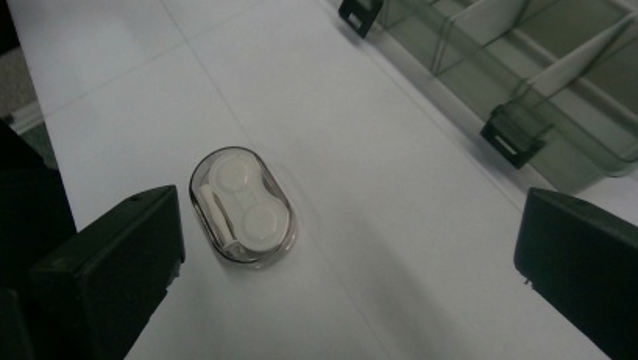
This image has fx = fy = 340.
Distance of the case located at (242,206) from camera < 310 mm? Return a boolean.
True
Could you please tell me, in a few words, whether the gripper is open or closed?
The gripper is open.
Measure how much further back pixel (233,31) is relative to pixel (308,273). Answer in millimetres.
71 mm more distance.
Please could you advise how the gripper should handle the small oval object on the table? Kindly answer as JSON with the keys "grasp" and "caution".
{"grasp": "Align the jaws with its two long sides and close them gently across its narrower width", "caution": "Use light force, as the clear shell looks like smooth plastic that could slip or crack"}
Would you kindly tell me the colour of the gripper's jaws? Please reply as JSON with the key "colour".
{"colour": "black"}
